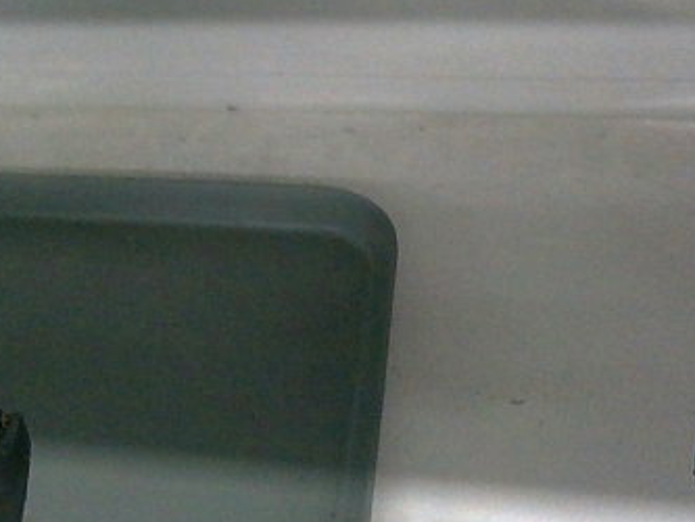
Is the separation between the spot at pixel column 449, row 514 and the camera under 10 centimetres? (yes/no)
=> No.
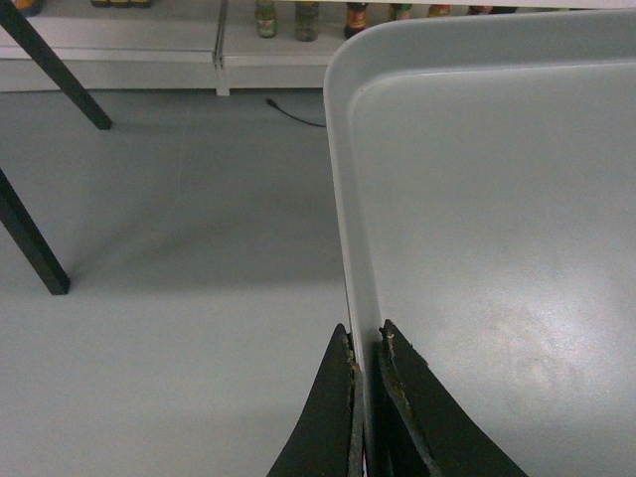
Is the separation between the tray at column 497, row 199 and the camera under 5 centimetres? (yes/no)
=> No.
